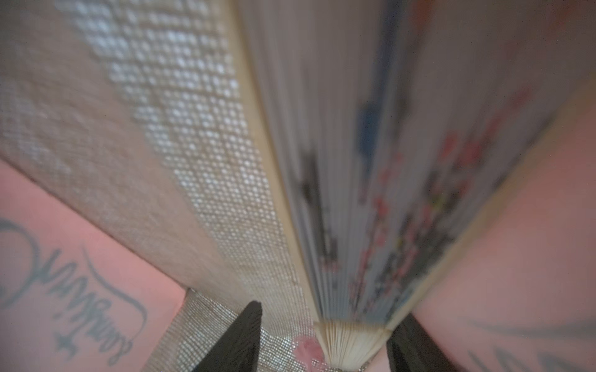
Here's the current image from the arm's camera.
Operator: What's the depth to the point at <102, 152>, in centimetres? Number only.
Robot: 6.4
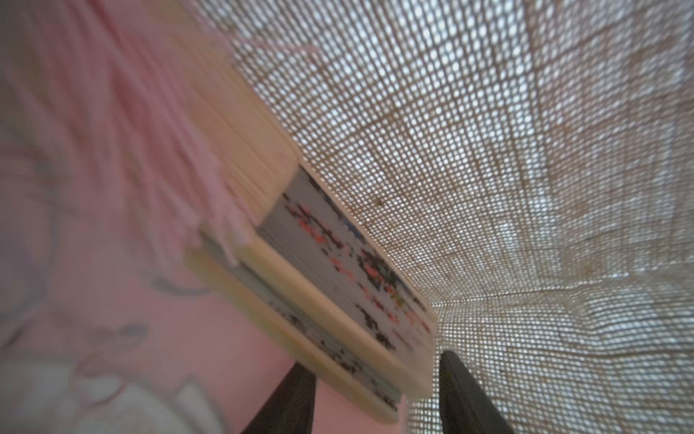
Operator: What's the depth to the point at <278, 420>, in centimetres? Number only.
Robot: 6.1
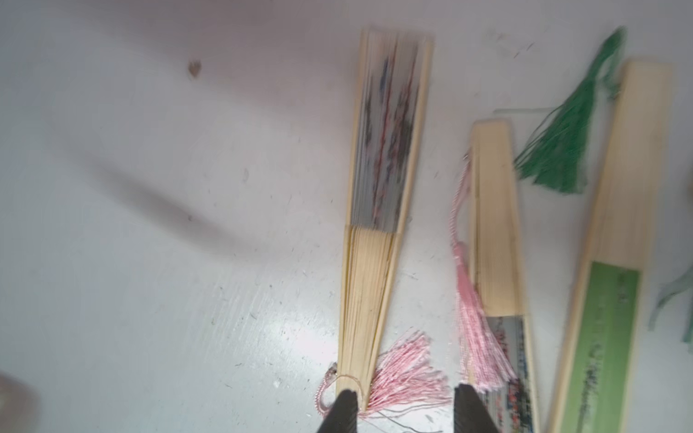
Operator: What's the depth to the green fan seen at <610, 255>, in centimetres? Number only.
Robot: 16.0
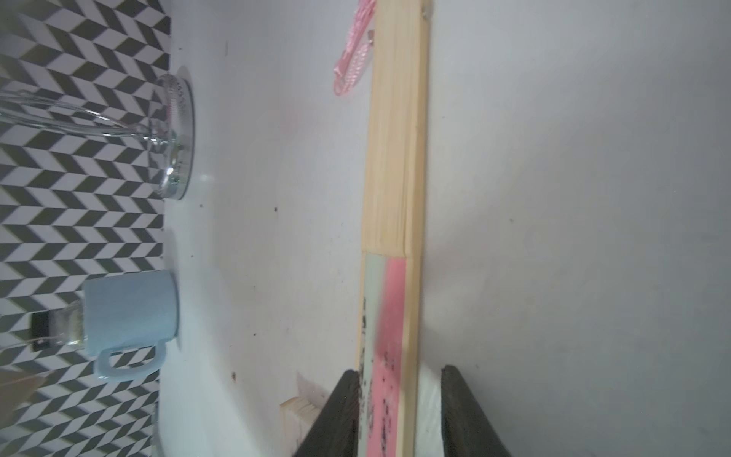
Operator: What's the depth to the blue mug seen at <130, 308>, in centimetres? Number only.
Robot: 33.1
